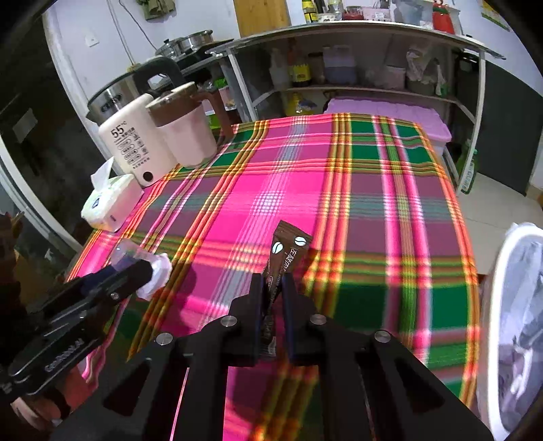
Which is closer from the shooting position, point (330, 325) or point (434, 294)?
point (330, 325)

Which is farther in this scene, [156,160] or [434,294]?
[156,160]

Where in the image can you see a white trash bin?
[509, 322]

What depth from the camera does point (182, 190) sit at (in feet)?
0.95

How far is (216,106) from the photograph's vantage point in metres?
0.26

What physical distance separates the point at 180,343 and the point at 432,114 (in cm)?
105.6

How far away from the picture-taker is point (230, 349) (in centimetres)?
6.6

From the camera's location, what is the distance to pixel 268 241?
0.19 metres

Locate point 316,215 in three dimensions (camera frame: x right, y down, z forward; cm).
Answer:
(4.4, -1.2, 19.5)

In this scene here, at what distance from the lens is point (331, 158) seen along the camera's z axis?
24.2 cm

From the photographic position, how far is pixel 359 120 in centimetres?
28.2

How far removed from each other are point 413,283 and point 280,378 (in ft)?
0.39

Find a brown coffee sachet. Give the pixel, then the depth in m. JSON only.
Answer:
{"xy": [286, 254], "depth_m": 0.131}

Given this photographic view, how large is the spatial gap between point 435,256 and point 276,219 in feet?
0.50

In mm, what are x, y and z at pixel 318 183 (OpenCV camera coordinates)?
(53, -49, 221)

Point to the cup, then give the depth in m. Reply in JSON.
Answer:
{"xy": [155, 271], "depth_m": 0.142}

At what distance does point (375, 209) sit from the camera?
17.9cm

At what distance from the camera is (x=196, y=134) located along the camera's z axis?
286 mm

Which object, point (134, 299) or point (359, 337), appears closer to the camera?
point (359, 337)

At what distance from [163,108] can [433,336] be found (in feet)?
1.29
